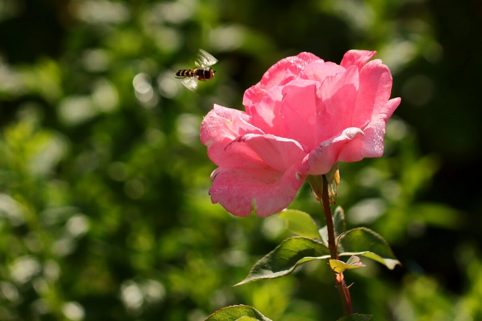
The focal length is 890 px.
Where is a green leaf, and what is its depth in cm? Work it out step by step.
Pixel: (287, 258)
Endpoints: (234, 285), (322, 243)
Size in pixels = sqrt((322 - 234)^2 + (285 - 243)^2) = 98 px
Actual size ≈ 3.9 cm
Depth = focal length * actual size / size in pixels = 890 * 3.9 / 98 = 35.4 cm
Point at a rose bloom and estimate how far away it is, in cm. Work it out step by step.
Pixel: (297, 129)
Endpoints: (209, 191), (388, 70)
Size in pixels = sqrt((388 - 209)^2 + (191 - 70)^2) = 216 px
Actual size ≈ 8.6 cm
Depth = focal length * actual size / size in pixels = 890 * 8.6 / 216 = 35.4 cm
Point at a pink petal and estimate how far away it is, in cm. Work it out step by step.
Pixel: (254, 189)
Endpoints: (209, 190), (299, 188)
Size in pixels = sqrt((299 - 209)^2 + (190 - 188)^2) = 90 px
Actual size ≈ 3.5 cm
Depth = focal length * actual size / size in pixels = 890 * 3.5 / 90 = 34.6 cm
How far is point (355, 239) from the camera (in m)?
0.369
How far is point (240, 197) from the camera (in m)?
0.343
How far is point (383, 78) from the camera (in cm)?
35.4
